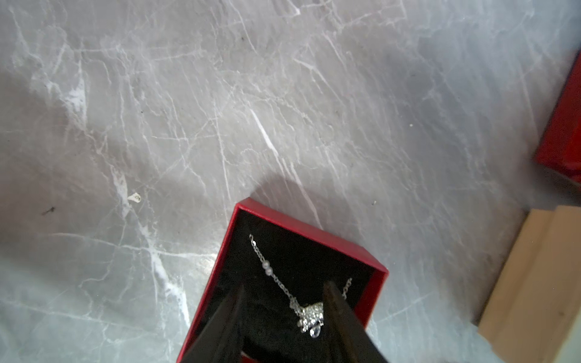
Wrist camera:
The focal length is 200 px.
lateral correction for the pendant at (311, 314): right
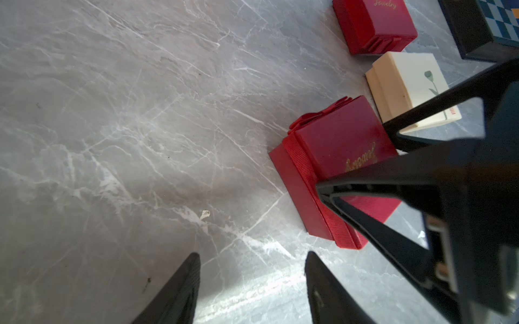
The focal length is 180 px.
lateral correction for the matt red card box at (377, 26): right
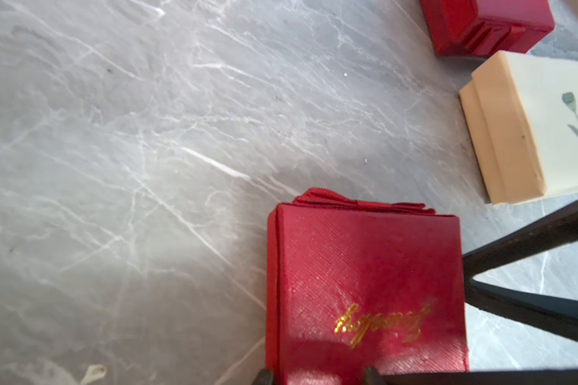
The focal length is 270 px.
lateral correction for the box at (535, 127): right
